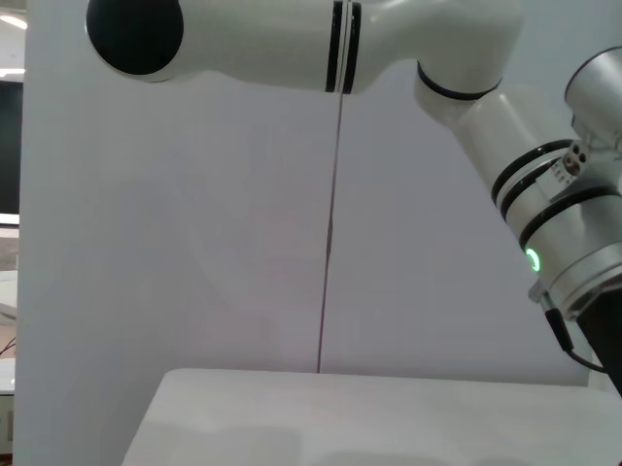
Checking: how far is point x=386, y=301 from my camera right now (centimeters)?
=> 74.6 centimeters
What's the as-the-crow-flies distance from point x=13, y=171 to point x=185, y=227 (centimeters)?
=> 92.2 centimeters
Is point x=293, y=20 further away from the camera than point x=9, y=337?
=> no
